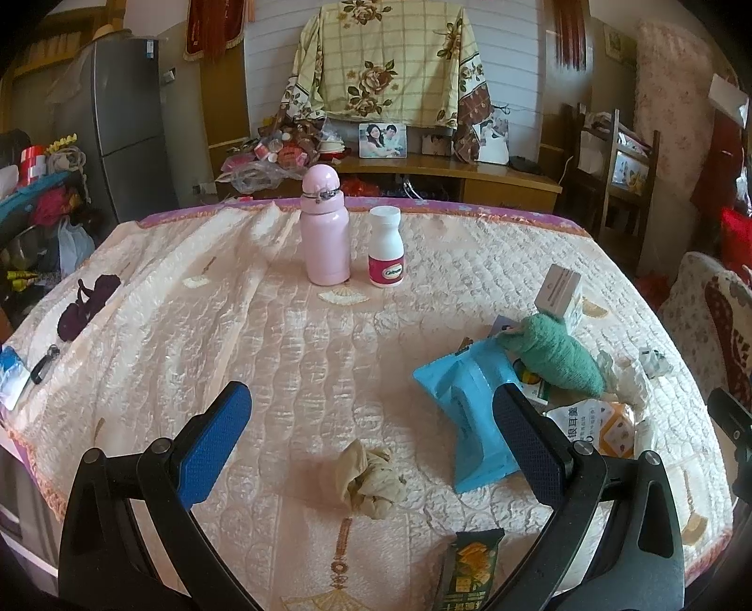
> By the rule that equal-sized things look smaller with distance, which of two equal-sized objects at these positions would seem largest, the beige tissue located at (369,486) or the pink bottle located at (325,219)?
the beige tissue
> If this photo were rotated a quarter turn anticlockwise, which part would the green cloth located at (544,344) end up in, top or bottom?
top
